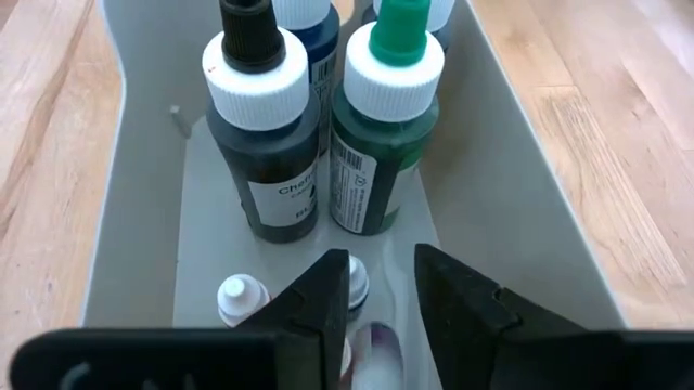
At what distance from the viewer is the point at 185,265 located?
14.6cm

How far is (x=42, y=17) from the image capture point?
0.192 meters

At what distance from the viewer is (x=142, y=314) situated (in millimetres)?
119

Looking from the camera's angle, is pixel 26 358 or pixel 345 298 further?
pixel 345 298

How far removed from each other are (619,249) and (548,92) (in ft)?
0.332

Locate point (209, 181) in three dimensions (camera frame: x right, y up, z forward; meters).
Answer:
(-0.065, 0.007, 0.164)

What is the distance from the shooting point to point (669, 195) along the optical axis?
0.196 metres

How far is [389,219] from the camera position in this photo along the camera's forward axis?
15.0 centimetres

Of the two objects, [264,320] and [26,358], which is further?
[264,320]

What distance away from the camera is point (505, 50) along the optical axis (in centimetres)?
23.0

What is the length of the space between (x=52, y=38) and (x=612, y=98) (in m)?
0.329

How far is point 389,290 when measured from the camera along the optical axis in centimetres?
15.1

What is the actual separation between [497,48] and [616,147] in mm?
94

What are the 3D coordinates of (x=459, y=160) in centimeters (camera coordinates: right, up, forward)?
(4.5, 1.5, 14.3)

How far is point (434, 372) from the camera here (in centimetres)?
13.9

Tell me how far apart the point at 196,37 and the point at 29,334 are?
0.134 meters

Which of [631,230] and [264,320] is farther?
[631,230]

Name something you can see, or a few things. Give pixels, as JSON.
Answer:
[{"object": "small bottle", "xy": [373, 346]}]
